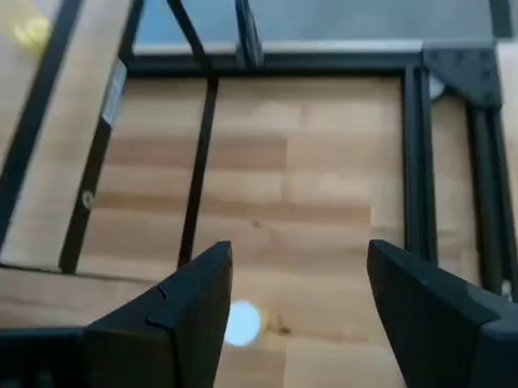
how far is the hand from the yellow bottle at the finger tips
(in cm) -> around 22.9 cm
